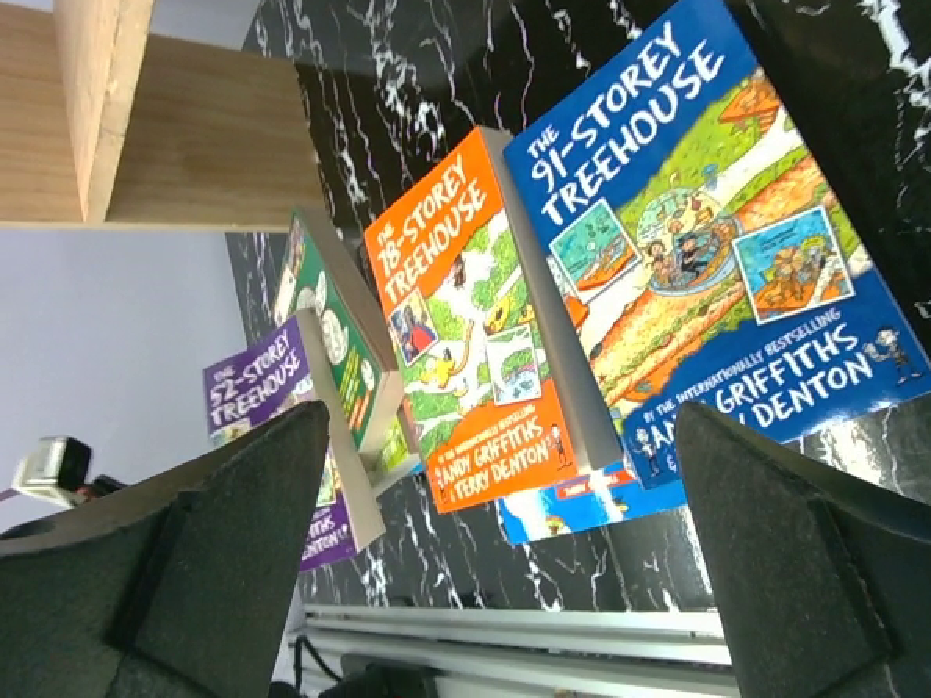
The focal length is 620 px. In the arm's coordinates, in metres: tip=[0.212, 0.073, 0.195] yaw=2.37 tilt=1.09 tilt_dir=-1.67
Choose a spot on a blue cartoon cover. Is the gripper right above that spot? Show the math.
Blue cartoon cover: at (722, 284)
Where the gripper would land: (794, 355)
Offset right in the picture ≈ -0.030 m
Offset up in the picture ≈ 0.028 m
Picture right, in the arm's axes = (cos(yaw), sin(yaw)) = (cos(2.37), sin(2.37)) = (-0.717, 0.697)
Picture up, in the arm's axes = (-sin(yaw), cos(yaw)) = (-0.697, -0.717)
Move = offset right * picture right + offset up * picture up = -0.030 * (-0.717, 0.697) + 0.028 * (-0.697, -0.717) = (0.002, -0.041) m
New position = tip + move = (0.212, 0.073) + (0.002, -0.041) = (0.214, 0.032) m
Distance to move = sqrt(0.002^2 + (-0.041)^2) = 0.041 m
Lined up (within 0.02 m)? 0.041 >= 0.02, so no
